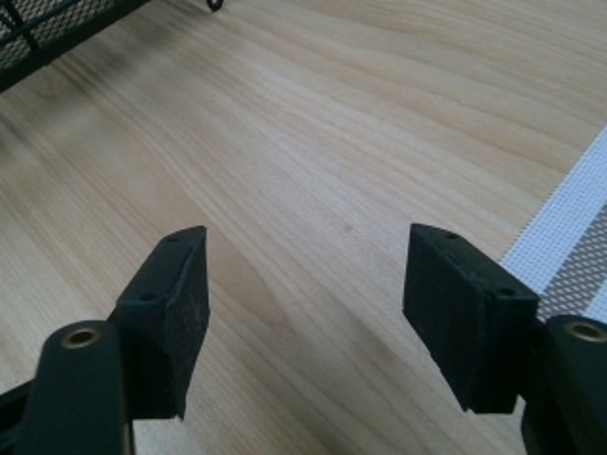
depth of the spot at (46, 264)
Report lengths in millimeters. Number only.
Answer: 131
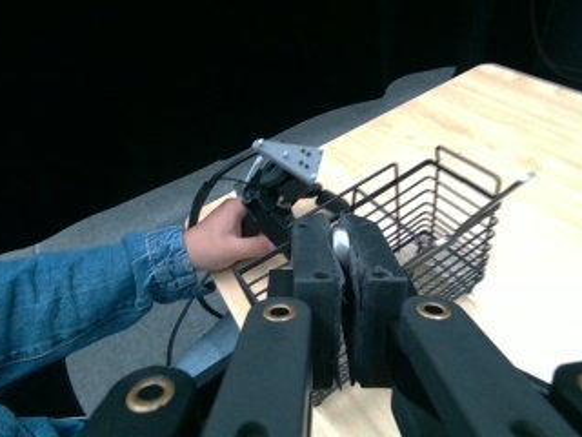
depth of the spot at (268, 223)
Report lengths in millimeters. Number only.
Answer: 414
